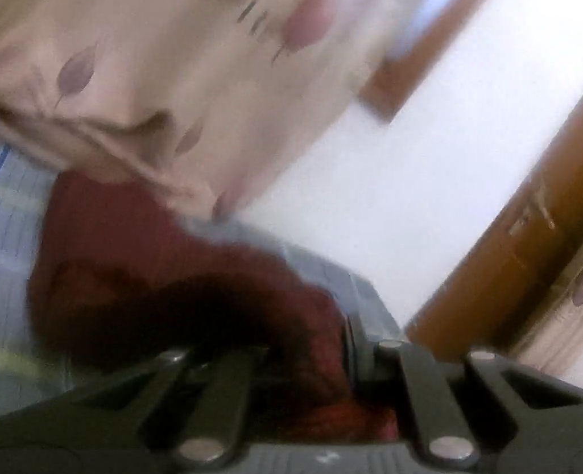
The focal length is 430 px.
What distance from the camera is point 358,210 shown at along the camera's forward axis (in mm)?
885

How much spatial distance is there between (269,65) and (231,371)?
2.135ft

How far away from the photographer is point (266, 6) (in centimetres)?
53.3

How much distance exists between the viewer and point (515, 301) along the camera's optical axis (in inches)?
50.70

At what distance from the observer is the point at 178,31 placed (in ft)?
1.813

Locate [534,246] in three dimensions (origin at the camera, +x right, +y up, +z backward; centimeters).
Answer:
(75.6, -3.4, -117.6)

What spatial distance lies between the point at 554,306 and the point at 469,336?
31.3 cm

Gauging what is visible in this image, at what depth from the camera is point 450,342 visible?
1.264 metres

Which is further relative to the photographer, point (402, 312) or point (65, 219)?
point (402, 312)

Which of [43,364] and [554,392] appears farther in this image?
[43,364]

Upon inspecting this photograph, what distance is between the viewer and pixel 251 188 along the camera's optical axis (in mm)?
736

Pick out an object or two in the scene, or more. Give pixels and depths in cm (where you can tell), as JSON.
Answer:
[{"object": "dark red knitted garment", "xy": [133, 265]}, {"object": "brown wooden door", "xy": [577, 185], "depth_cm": 110.6}]

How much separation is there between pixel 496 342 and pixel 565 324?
0.257 metres

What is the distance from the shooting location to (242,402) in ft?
0.243

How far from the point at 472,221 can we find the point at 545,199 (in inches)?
11.46

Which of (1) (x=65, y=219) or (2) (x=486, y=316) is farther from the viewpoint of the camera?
(2) (x=486, y=316)

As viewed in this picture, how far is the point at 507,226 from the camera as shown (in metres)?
1.083

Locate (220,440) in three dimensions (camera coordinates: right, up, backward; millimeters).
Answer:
(-12, -33, -63)
